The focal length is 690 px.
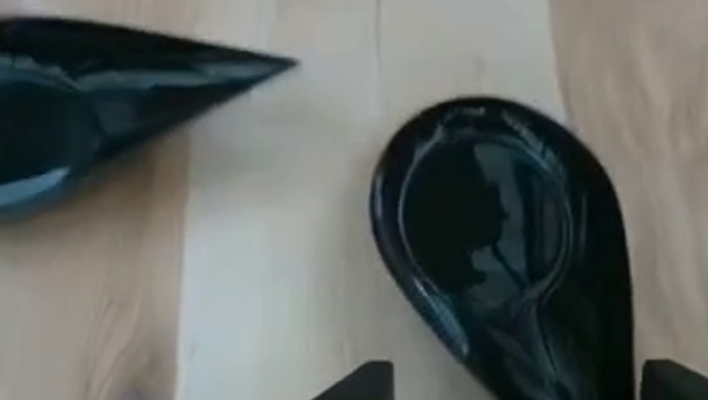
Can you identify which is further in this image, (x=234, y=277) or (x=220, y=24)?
(x=220, y=24)

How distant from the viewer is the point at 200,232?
0.159m

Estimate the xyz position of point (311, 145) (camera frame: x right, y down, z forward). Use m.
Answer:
(-0.009, -0.012, 0.166)

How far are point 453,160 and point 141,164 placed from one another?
7.3 centimetres

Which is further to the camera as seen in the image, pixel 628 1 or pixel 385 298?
pixel 628 1

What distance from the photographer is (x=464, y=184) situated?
138 mm

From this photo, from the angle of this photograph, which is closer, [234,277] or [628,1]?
[234,277]

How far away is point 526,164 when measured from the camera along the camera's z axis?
0.138 meters

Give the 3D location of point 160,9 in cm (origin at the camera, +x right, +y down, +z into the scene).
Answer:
(-4.7, -4.7, 18.7)

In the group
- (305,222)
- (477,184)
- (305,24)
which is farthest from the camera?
(305,24)

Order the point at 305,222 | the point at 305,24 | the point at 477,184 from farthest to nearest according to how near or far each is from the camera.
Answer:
the point at 305,24 → the point at 305,222 → the point at 477,184

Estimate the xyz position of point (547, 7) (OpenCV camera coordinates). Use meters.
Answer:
(0.050, -0.050, 0.178)

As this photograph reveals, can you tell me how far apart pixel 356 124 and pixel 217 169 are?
33mm

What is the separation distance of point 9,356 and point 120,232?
3.3 cm

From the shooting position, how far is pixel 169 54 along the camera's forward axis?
0.156 meters

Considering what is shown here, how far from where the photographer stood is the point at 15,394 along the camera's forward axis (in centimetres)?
14.6

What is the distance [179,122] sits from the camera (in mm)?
152

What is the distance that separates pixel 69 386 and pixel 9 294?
25mm

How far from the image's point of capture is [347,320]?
0.146 meters

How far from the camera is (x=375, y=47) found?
0.177 metres

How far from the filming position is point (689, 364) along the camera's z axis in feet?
0.440

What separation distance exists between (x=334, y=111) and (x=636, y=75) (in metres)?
0.075
